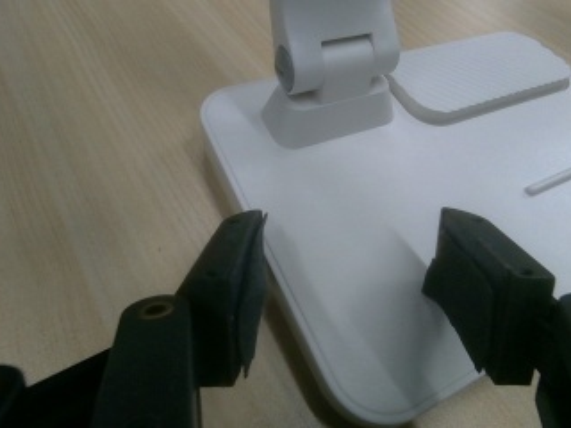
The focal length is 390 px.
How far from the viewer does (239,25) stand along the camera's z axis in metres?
0.205

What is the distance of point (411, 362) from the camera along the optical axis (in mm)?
95

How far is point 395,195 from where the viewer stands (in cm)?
12.2

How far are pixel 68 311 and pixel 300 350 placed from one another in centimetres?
6.6

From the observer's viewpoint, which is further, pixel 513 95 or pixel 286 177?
pixel 513 95

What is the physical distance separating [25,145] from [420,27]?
20.5cm

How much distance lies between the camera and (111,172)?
0.467 ft

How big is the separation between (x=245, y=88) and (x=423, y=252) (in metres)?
0.087

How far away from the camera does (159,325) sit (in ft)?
0.194

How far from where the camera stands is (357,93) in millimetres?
128

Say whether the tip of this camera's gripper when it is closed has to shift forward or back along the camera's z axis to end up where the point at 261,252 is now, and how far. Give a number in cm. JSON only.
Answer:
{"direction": "back", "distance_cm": 2.4}

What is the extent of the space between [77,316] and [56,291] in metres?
0.011

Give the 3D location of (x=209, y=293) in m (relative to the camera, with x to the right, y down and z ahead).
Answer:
(-0.012, 0.013, 0.066)

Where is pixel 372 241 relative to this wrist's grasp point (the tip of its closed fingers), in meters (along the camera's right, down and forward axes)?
(0.008, 0.002, 0.002)

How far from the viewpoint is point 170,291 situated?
11.7 centimetres

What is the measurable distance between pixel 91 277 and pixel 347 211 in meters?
0.078

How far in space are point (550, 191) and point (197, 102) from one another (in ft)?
0.460

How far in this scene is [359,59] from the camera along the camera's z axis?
0.391 feet

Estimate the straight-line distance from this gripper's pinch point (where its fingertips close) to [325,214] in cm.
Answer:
1.0

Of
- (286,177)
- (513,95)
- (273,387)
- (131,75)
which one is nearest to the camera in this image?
(273,387)

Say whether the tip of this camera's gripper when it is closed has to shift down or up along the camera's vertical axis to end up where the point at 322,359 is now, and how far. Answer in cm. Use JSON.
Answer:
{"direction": "down", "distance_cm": 2.9}

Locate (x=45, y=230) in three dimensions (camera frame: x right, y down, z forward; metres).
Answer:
(-0.075, 0.005, 0.127)

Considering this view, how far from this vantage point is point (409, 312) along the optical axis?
4.02 inches

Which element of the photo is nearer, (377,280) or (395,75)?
(377,280)

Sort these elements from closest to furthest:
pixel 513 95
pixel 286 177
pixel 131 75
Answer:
pixel 286 177 → pixel 513 95 → pixel 131 75

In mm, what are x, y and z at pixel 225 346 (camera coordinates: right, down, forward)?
(-10, 22, 66)
